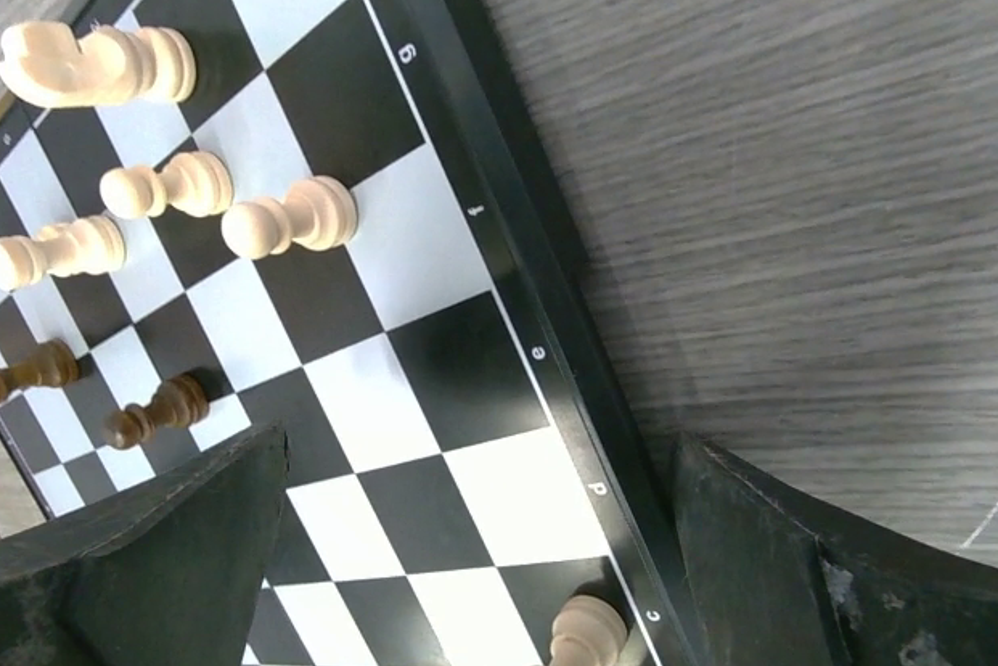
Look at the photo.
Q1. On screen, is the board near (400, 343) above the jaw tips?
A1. Yes.

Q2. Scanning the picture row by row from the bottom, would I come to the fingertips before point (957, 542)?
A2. No.

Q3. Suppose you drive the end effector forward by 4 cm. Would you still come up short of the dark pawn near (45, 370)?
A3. Yes

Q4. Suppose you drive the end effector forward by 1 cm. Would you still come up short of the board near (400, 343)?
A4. Yes

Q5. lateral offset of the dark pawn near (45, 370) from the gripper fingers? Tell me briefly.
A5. Probably 14.9 cm to the left.

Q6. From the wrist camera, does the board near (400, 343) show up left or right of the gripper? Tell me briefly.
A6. Pretty sure it's left.

